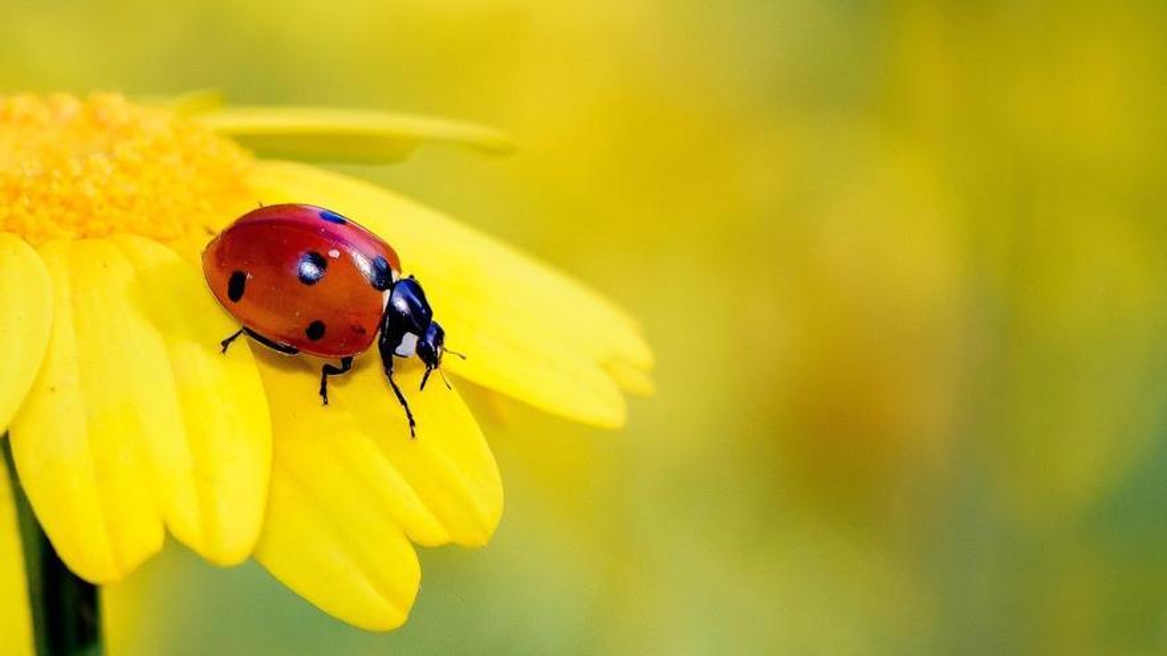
the yellow petal at 488,301 depth from viewpoint	5.3 cm
